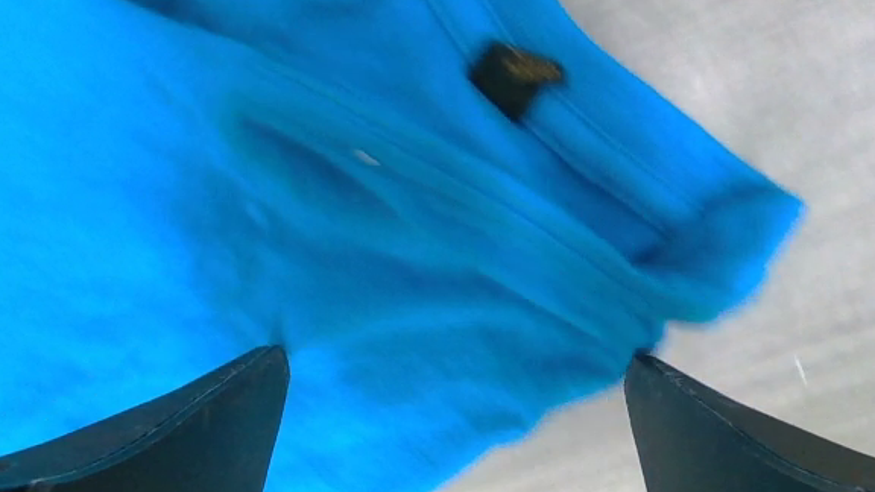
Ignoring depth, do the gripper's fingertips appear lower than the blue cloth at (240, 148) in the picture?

yes

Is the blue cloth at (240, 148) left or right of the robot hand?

left

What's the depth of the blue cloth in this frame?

roughly 13.7 centimeters

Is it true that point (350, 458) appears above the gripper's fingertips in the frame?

no

